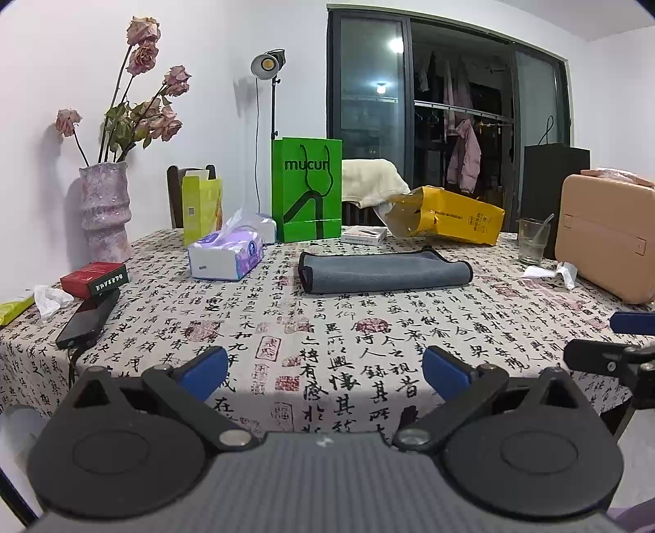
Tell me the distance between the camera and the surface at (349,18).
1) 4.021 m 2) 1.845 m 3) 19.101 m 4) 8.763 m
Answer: 2
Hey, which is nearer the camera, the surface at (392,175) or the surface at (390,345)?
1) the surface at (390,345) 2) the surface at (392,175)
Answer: 1
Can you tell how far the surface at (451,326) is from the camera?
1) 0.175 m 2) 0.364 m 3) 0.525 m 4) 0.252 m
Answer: 2
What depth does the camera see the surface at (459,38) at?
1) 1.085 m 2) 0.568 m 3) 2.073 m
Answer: 3
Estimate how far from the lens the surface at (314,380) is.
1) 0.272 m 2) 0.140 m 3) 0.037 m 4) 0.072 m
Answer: 1
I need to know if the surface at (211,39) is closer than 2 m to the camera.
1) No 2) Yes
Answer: 2
